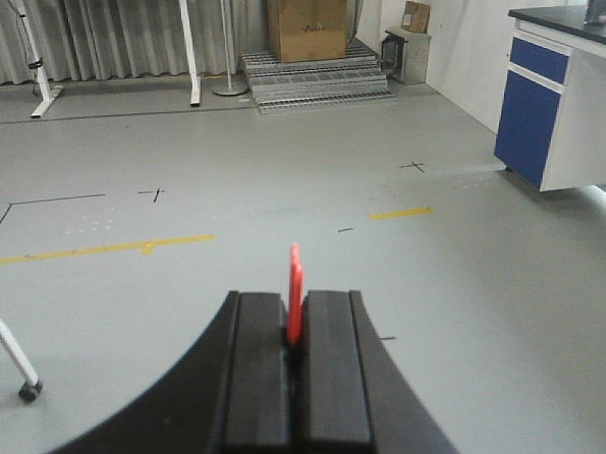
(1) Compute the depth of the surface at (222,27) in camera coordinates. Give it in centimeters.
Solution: ~374.9 centimeters.
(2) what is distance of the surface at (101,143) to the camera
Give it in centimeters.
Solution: ~278.2 centimeters.
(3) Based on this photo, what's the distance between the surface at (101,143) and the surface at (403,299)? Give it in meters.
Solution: ~1.972 meters.
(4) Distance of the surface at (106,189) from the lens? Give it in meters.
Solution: ~2.307 meters.
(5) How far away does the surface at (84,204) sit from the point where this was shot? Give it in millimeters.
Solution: ~2194 millimeters.
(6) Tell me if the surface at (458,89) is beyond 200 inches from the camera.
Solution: No.
